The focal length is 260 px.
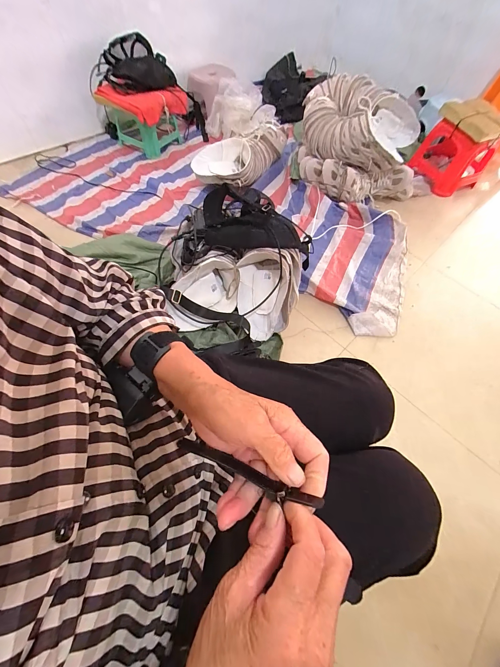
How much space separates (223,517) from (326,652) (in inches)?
3.42

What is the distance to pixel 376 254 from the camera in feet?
3.60

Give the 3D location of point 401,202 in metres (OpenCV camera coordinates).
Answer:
(0.764, -0.661, 1.323)

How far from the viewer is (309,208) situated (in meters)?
1.24

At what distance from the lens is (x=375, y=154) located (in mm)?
1069

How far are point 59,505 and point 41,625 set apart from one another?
0.06m

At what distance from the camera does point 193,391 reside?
221 mm

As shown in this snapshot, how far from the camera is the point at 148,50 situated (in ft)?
4.20

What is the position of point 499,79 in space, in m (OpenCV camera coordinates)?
(1.248, -1.270, 1.312)

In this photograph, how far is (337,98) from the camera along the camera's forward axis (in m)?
1.14

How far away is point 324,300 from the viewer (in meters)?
0.94

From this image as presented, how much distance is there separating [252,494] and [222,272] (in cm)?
72.7

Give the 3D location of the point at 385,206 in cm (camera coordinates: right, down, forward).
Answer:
(67.3, -63.1, 130.3)

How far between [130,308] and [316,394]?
25.2 cm

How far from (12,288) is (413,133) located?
1.56 meters

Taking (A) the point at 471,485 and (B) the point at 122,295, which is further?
(A) the point at 471,485

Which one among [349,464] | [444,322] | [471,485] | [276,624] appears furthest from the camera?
[444,322]

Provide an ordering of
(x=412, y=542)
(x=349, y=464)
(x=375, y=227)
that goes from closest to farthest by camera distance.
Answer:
(x=412, y=542), (x=349, y=464), (x=375, y=227)

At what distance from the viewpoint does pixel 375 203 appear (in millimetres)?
1296

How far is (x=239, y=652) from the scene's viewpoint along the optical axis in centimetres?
13.6

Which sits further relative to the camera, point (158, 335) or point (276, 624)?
point (158, 335)

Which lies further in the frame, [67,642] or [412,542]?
[412,542]

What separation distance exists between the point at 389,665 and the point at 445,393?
0.64m
